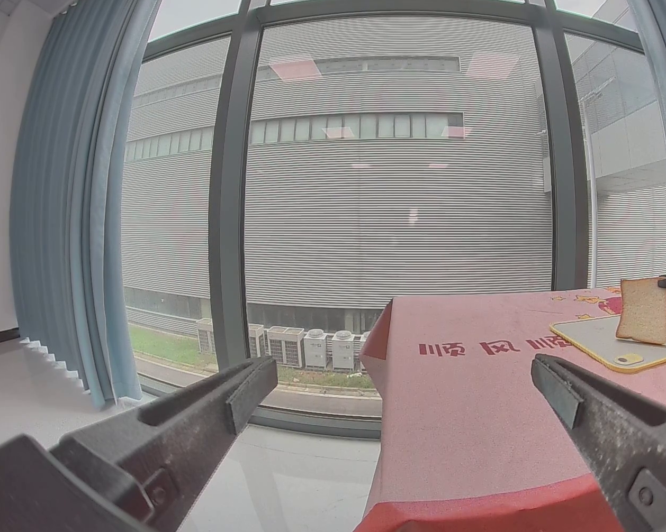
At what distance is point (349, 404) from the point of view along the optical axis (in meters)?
1.25

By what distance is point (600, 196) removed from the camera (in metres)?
0.83

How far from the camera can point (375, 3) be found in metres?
0.94

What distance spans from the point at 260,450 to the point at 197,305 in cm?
71.6

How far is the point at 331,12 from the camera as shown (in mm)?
1010

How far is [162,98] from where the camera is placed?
127.1 centimetres

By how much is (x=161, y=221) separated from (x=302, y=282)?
815 millimetres

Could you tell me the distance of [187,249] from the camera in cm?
131.9

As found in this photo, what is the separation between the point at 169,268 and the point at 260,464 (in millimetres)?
994

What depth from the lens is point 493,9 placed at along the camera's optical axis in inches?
31.63

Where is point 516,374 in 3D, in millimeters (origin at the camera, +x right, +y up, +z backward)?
(209, -138, -274)

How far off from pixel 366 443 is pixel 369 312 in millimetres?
601

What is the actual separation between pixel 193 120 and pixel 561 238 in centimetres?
181.0

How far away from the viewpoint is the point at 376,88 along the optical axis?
3.465 ft

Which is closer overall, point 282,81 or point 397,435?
point 397,435

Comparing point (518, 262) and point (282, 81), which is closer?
point (518, 262)

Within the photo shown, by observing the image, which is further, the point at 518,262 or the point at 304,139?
the point at 304,139

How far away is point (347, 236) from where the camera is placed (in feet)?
3.86

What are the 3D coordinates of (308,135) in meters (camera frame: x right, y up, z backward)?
(-0.127, 0.575, -1.161)

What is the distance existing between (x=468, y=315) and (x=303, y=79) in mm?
1234

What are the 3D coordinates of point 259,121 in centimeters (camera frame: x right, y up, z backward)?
(-37.7, 67.1, -121.3)
